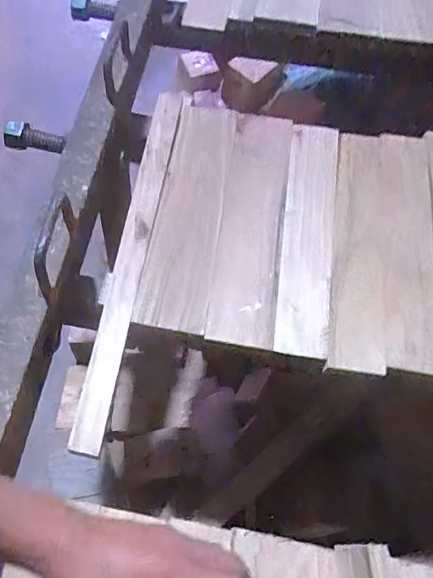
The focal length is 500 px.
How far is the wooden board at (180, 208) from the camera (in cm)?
72.8
